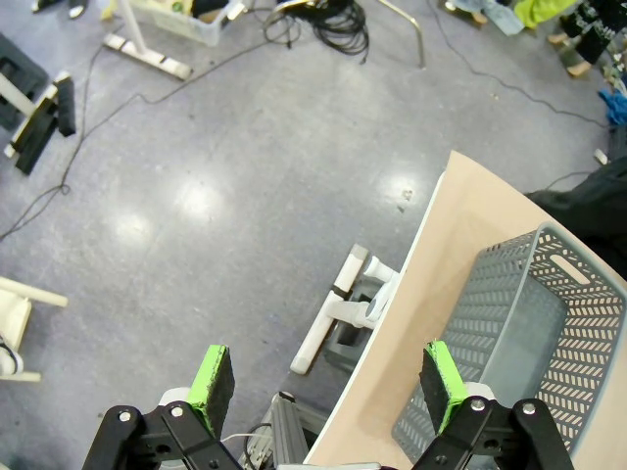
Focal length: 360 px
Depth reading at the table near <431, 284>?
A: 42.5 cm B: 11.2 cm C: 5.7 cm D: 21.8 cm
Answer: A
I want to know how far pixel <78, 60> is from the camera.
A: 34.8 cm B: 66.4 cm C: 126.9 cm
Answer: C
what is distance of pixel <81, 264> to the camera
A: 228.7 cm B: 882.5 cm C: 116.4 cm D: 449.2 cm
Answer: C
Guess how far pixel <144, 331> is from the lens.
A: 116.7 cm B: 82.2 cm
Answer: A
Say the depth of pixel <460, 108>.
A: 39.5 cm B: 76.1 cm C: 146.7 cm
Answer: C
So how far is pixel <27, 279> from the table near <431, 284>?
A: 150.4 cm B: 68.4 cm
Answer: A
